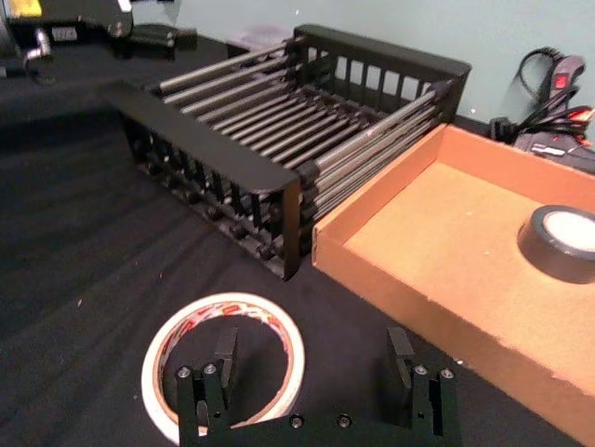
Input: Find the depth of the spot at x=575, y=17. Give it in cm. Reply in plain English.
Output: The spot at x=575, y=17 is at a depth of 34 cm.
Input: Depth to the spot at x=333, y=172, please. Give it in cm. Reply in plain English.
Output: The distance between the lens and the spot at x=333, y=172 is 26 cm.
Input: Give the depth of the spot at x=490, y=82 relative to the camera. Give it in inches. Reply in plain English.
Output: The z-distance from the camera to the spot at x=490, y=82 is 16 in.
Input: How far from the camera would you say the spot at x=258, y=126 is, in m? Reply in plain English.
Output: Along the camera's viewing axis, the spot at x=258, y=126 is 0.41 m out.
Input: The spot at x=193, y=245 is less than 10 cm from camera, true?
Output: no
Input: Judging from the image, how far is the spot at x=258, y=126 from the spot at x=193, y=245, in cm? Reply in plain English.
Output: The spot at x=193, y=245 lies at a distance from the spot at x=258, y=126 of about 18 cm.
